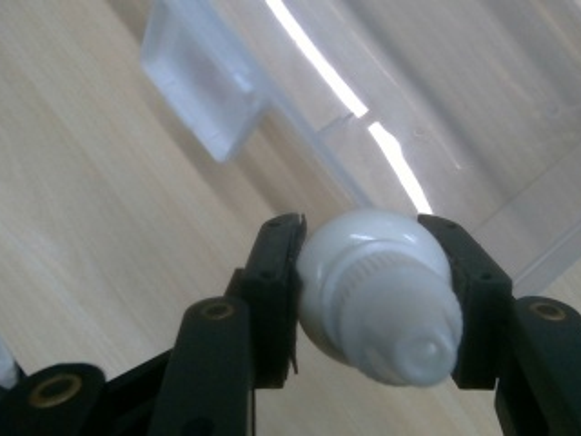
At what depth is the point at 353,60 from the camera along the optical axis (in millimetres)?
249

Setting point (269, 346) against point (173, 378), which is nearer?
point (173, 378)

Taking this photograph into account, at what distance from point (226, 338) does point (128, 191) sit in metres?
0.212

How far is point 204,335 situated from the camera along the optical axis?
65 mm

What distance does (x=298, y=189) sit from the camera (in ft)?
0.816

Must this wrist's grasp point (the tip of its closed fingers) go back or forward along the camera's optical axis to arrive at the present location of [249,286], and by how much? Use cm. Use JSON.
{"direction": "back", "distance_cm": 3.5}

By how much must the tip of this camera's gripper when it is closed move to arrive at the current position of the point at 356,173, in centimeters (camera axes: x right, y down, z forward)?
(2.5, -3.5, 13.6)

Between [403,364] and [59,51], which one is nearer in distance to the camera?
[403,364]

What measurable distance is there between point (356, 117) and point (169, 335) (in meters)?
0.179

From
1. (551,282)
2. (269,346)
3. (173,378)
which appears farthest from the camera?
(551,282)

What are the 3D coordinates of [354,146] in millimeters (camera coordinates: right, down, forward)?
(41, -45, 248)

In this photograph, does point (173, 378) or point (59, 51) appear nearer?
point (173, 378)

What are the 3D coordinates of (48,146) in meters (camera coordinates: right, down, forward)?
(-0.150, -0.045, 0.256)

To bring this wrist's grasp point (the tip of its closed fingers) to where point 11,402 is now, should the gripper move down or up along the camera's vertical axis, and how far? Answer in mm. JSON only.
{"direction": "down", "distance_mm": 18}

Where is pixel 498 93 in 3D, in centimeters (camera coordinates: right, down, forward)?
(13.4, -8.0, 24.4)

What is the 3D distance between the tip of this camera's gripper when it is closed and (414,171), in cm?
15.2

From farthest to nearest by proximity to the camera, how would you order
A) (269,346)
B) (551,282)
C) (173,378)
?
(551,282)
(269,346)
(173,378)

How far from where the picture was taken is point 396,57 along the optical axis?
9.76 inches

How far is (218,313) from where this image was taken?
0.237 ft

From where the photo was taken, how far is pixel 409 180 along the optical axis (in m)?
0.246

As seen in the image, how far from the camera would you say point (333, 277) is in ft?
0.244

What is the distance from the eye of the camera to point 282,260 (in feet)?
0.271

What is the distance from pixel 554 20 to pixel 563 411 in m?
0.285

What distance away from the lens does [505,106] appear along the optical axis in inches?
9.60

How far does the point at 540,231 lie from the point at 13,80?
1.136 feet

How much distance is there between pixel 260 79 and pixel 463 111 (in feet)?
0.504
